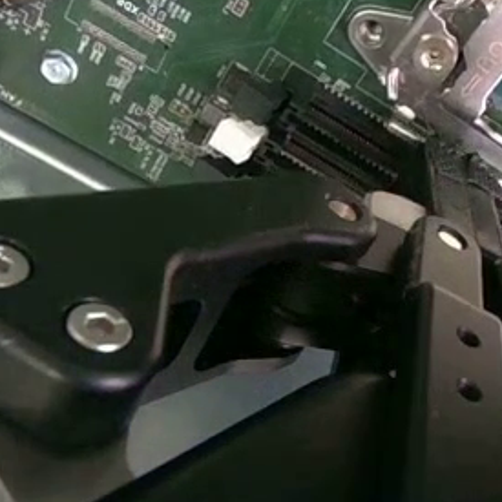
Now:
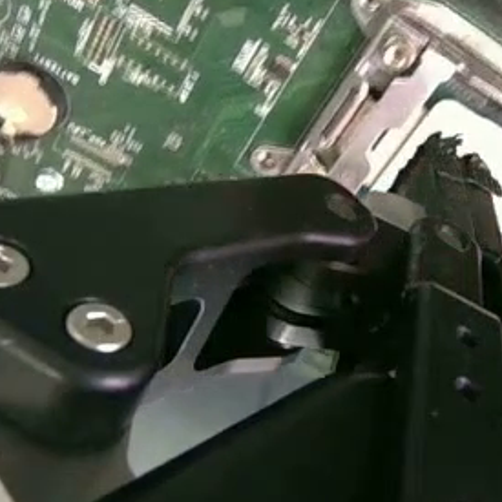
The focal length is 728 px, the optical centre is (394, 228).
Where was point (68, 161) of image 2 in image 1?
[86, 38]
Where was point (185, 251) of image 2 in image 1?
on the gripper
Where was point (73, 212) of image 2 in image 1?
on the gripper
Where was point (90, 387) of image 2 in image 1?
on the gripper
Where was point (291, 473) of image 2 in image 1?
on the gripper
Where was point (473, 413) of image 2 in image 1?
on the gripper
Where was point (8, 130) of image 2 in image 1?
out of view
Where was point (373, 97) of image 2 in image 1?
out of view
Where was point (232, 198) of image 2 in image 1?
on the gripper
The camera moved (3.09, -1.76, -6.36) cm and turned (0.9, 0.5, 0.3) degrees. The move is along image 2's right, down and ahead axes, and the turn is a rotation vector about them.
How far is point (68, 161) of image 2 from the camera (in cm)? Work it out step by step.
Match in image 1: (86, 38)
Lens distortion: small
Without the rotation = (86, 38) rotated by (-0.9, -0.5, -0.3) degrees = (79, 51)
Disparity in y = 51 − 161 = -110 px
Pixels from centre = 51 − 228 = -177 px
Depth = (focal length × move down − pixels from centre × move ahead) / disparity = (728 × (-1.76) − (-177) × (-6.36)) / (-110) = (-1281.28 − 1125.72) / (-110) = -2407 / (-110) = 21.9 cm
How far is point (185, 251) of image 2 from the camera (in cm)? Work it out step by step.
Match in image 1: it moves with the camera, so can't triangulate
Depth ≈ 8.6 cm
